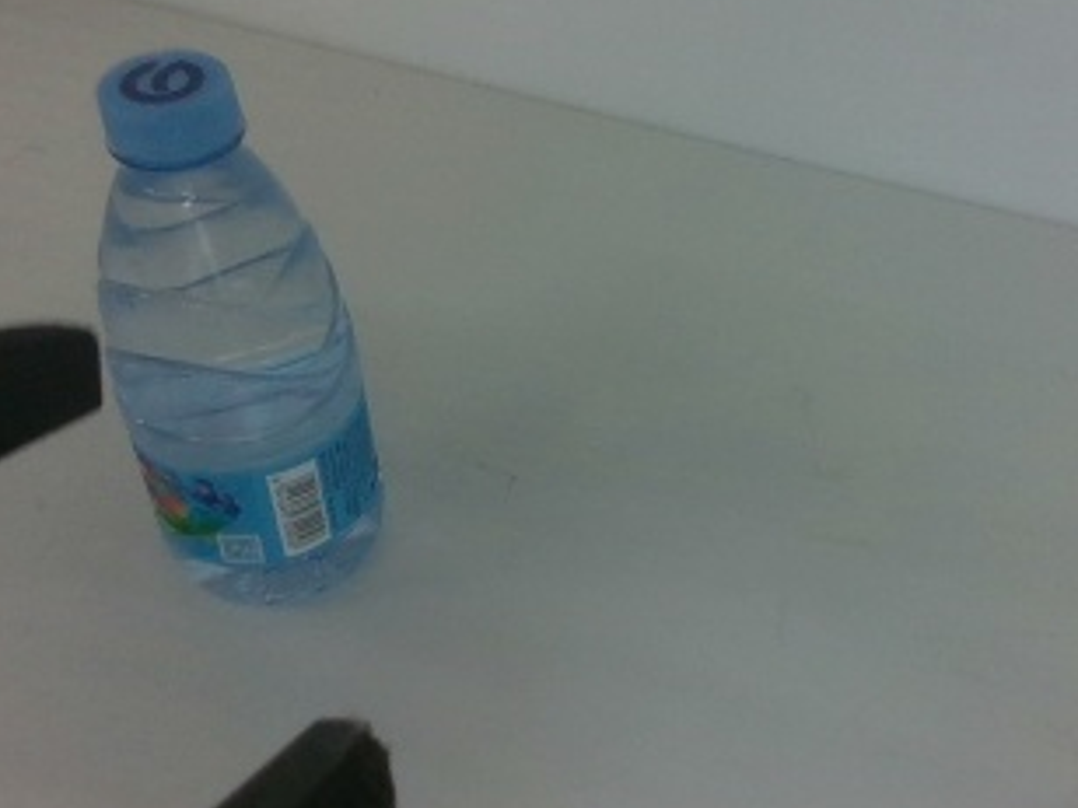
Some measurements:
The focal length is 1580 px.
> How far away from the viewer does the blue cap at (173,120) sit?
0.37 m
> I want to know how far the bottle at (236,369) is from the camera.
0.42 m
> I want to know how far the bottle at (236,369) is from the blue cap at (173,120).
0.07 m
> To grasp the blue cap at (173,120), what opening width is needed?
0.03 m
